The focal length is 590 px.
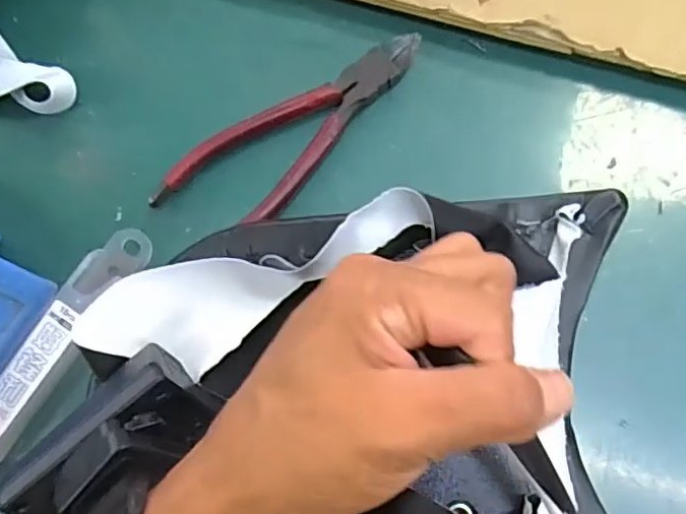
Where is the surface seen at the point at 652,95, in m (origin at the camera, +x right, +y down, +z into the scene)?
(0.154, -0.079, 0.297)

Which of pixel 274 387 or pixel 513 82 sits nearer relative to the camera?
pixel 274 387

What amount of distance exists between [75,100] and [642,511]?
0.343 metres

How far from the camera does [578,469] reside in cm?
21.7

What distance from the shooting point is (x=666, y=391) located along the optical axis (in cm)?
26.6

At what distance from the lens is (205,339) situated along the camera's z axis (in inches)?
9.25

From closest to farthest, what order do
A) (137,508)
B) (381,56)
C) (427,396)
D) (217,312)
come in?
1. (427,396)
2. (137,508)
3. (217,312)
4. (381,56)

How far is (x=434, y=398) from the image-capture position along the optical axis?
14.4 cm

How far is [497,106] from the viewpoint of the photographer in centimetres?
30.8

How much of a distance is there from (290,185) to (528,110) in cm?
12.8

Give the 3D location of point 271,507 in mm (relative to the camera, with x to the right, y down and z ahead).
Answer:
(-19, 67, 154)

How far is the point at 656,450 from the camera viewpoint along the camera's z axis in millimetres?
261

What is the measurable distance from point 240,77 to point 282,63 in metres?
0.023

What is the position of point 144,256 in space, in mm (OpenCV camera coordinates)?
(-99, 0, 297)

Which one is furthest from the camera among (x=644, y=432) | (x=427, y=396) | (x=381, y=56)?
(x=381, y=56)

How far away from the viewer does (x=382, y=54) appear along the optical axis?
30.6 cm

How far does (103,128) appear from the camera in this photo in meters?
0.317

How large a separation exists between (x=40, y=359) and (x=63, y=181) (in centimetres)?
9.2

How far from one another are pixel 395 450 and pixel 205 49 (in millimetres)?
251

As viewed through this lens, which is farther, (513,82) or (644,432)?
(513,82)

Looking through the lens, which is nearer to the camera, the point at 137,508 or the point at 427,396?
the point at 427,396

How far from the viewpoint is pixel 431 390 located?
0.145 meters

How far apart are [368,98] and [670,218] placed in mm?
158
